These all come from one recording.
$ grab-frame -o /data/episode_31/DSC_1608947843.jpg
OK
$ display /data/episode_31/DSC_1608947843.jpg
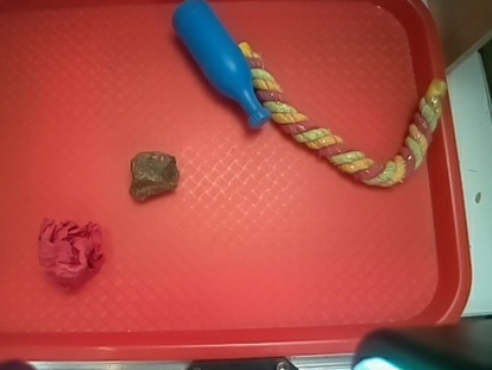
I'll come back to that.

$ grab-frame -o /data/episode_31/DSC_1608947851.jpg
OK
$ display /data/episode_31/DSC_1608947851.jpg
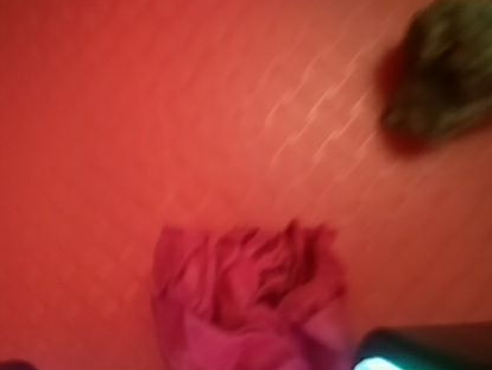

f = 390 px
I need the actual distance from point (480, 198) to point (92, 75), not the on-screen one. roughly 116 mm
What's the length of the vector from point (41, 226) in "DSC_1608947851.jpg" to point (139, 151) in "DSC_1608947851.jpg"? About 37 mm, straight-line.
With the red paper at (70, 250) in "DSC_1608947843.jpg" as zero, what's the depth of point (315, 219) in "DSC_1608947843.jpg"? Point (315, 219) in "DSC_1608947843.jpg" is farther by 56 mm.
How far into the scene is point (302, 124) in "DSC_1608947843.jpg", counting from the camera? Somewhere near 301 mm.
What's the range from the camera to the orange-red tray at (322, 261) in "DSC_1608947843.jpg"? Approximately 297 mm.
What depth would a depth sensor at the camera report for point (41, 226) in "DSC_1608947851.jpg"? The depth is 111 mm.
